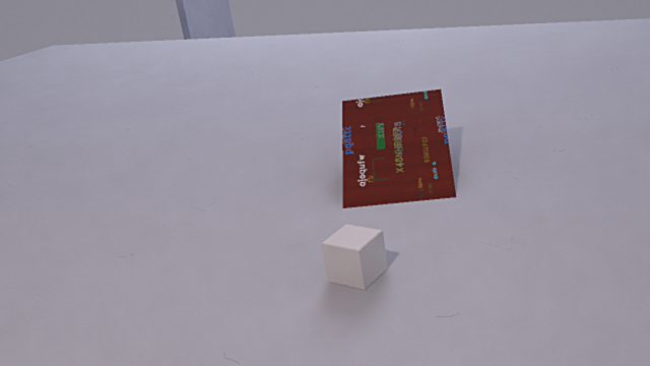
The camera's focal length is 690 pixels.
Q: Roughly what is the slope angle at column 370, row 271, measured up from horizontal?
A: Around 90 deg.
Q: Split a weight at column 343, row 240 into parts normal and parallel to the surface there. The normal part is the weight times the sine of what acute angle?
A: Around 90 deg.
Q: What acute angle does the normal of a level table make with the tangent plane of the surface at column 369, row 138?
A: Around 63 deg.
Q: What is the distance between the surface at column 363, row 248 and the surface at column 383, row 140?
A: Around 13 cm.
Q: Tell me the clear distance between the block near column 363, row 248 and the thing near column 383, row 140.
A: Around 6 cm.
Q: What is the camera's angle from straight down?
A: Around 68 deg.
